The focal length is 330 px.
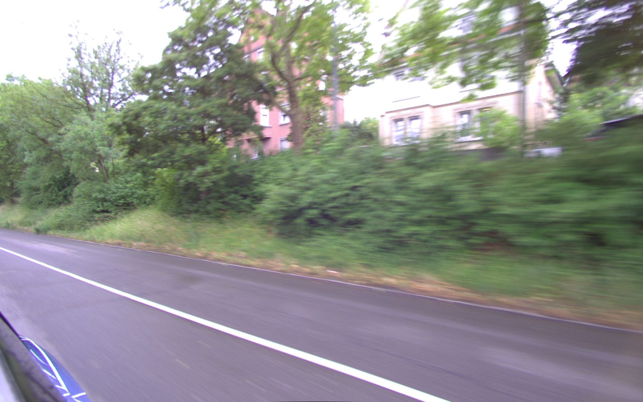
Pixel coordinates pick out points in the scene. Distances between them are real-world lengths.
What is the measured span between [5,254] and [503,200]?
51.5 feet

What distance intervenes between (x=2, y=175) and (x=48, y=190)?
1922 cm

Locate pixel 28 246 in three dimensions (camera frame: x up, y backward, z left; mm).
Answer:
(-2088, -15367, 13220)

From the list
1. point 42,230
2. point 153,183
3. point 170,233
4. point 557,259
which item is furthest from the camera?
point 42,230

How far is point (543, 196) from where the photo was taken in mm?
6509

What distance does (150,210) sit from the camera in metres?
18.2

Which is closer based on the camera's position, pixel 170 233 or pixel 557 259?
pixel 557 259

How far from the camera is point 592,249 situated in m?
5.20

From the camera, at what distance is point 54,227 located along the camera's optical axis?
21141 millimetres

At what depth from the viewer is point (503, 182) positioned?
7530 millimetres

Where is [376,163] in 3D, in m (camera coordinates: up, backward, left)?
(0.87, -8.35, -1.50)

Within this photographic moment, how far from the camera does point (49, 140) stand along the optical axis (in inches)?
1121

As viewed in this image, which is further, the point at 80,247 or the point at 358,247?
the point at 80,247

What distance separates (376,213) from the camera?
24.8 feet

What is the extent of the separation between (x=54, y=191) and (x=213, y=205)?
924 inches

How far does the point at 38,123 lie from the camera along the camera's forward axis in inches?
1121

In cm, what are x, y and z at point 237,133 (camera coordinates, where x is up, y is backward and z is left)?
(284, -1476, 348)

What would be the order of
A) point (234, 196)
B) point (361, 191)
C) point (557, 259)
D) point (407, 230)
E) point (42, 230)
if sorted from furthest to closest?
point (42, 230), point (234, 196), point (361, 191), point (407, 230), point (557, 259)

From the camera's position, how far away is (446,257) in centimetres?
647

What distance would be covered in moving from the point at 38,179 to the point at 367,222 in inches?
1380

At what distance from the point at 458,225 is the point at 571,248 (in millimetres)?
1717

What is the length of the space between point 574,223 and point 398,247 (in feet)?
9.94

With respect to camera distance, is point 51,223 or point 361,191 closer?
point 361,191
